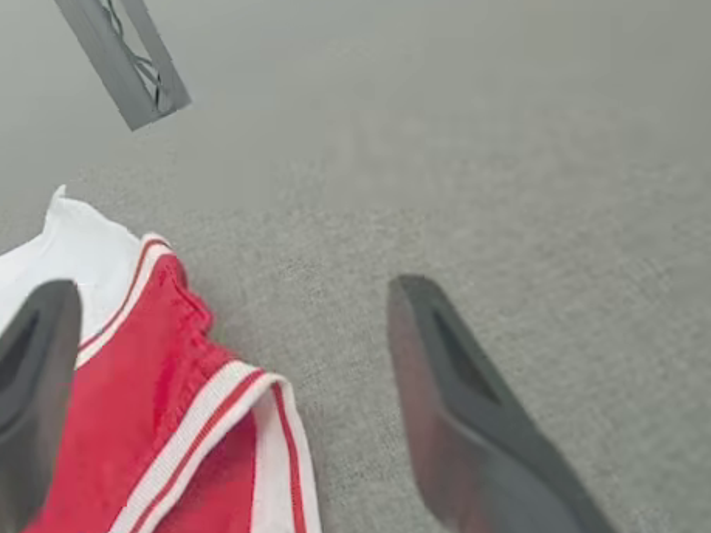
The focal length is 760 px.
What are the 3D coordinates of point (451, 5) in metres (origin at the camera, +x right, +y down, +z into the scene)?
(0.053, -0.147, 0.437)

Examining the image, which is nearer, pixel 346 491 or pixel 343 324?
pixel 346 491

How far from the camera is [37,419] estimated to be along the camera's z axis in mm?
80

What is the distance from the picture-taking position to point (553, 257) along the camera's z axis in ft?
0.838

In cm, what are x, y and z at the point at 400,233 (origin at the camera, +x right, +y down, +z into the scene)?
(1.5, -1.2, 28.1)

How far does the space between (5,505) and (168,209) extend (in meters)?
0.280

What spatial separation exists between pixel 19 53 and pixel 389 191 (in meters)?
0.521

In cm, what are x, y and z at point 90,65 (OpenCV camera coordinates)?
(-25.4, -19.4, 69.9)

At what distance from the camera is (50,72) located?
0.688m

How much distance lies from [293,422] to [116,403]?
0.065 meters

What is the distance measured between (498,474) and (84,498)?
179mm

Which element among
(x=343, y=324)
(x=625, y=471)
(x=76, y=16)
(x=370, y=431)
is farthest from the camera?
(x=76, y=16)

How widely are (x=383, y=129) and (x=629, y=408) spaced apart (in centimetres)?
17.3

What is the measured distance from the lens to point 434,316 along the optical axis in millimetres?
99

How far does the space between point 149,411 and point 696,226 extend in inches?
6.94

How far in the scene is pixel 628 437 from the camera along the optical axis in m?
0.205

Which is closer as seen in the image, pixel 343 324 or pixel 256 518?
pixel 256 518

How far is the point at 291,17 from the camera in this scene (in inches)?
28.93

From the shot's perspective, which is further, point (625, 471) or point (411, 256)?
point (411, 256)

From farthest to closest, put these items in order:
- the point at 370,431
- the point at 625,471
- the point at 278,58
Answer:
the point at 278,58 > the point at 370,431 > the point at 625,471

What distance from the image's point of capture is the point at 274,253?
0.293 meters

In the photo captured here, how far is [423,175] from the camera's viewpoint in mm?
306

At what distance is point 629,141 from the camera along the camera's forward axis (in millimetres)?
290
